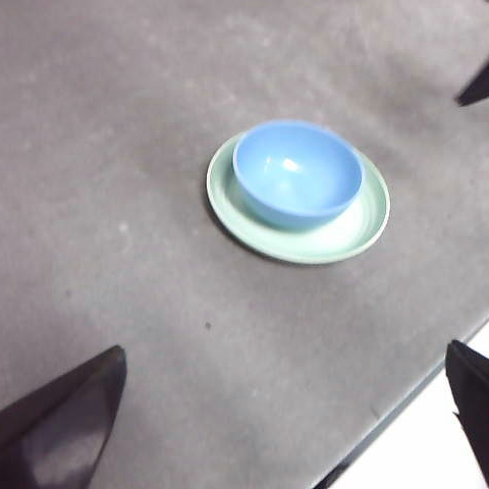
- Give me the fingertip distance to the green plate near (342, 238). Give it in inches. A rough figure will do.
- Something like 14 inches.
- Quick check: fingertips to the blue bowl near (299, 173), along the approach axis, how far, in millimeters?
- About 420 millimeters.
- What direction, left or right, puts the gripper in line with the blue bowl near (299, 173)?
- Right.
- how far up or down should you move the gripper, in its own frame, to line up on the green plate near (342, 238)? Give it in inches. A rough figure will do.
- You'd move 4 inches down.
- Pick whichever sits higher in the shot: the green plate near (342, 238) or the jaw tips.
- The green plate near (342, 238) is higher in the shot.
